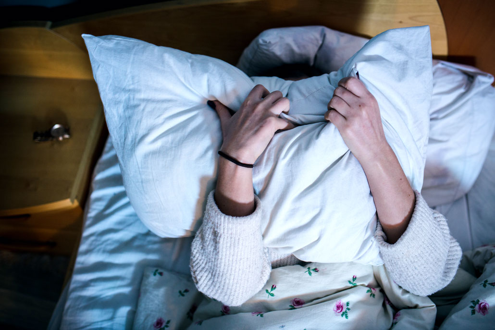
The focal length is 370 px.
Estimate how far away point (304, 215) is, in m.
0.606
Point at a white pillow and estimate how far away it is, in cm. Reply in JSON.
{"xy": [293, 158], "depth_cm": 60.1}
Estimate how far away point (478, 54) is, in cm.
88.9
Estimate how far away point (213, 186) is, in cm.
65.7
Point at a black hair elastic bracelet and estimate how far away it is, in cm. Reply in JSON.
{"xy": [234, 160], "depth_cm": 59.9}
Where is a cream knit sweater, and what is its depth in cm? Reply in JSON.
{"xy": [252, 262], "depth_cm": 62.6}
